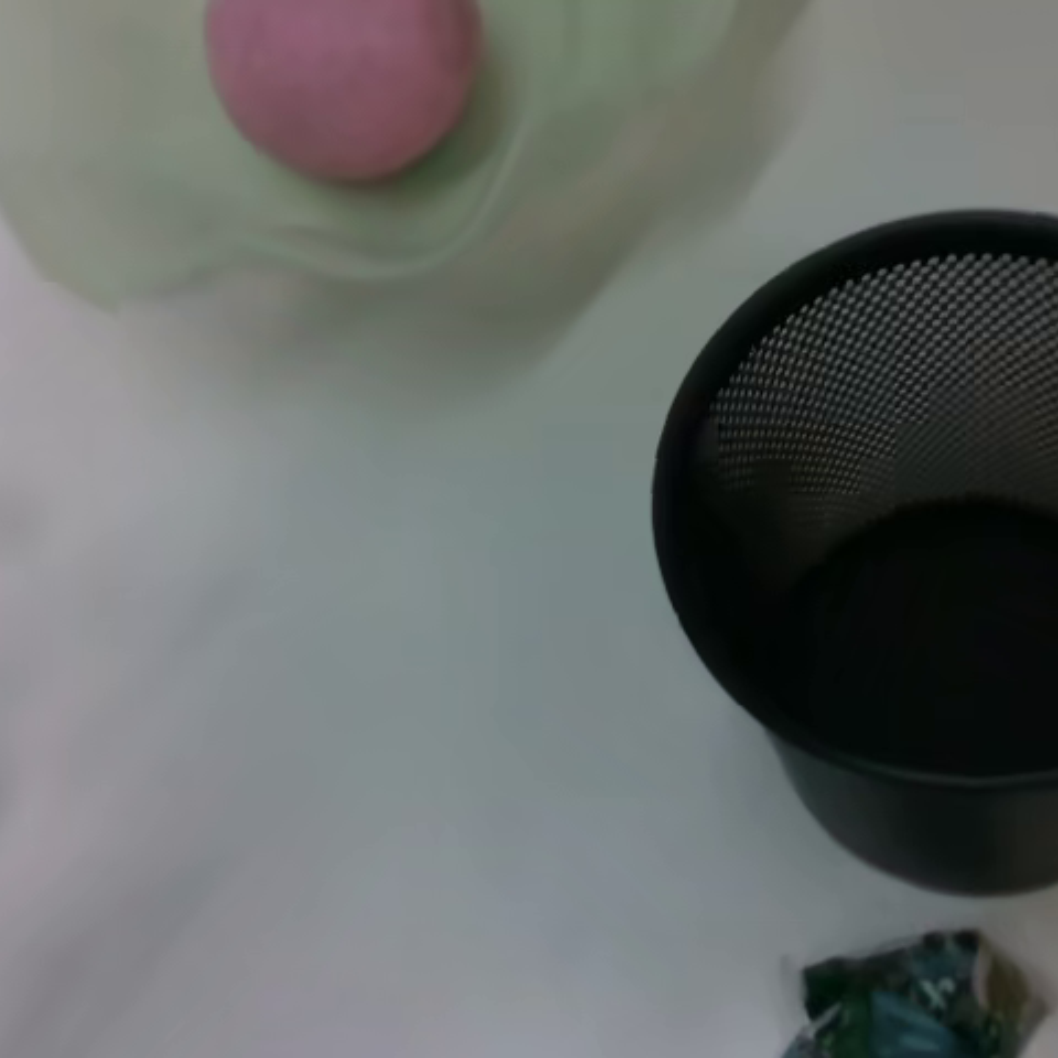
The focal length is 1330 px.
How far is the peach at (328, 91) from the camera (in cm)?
29.1
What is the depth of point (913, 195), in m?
0.314
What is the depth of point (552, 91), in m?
0.328
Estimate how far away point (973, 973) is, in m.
0.241
